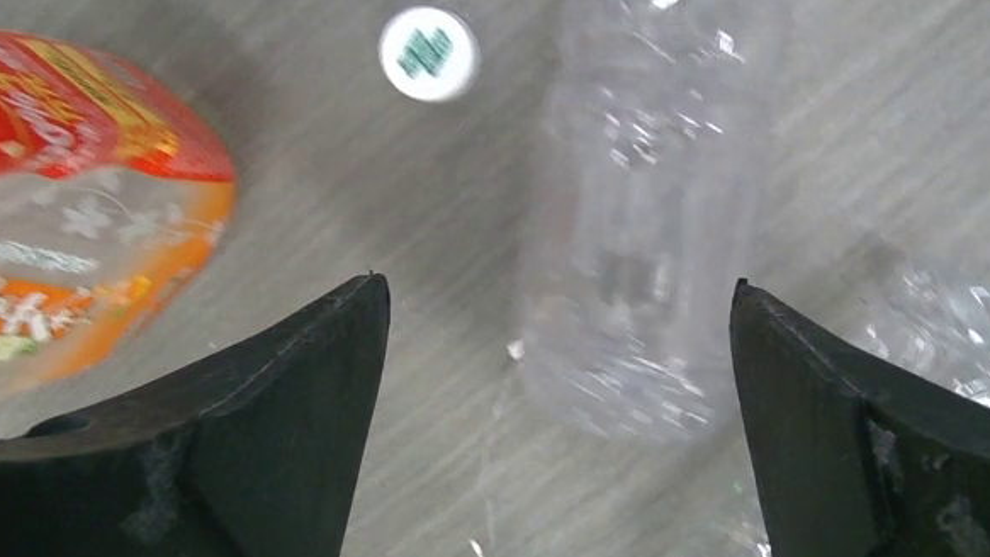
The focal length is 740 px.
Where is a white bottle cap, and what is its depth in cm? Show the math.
Position in the image: (428, 41)
Edges: (379, 54), (478, 54)
Size in pixels = 478 - 379 = 99 px
Real size: about 3.1 cm
Depth = focal length * real size / size in pixels = 740 * 3.1 / 99 = 23.2 cm
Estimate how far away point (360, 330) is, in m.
0.133
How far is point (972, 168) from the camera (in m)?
0.253
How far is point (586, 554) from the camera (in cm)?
27.6
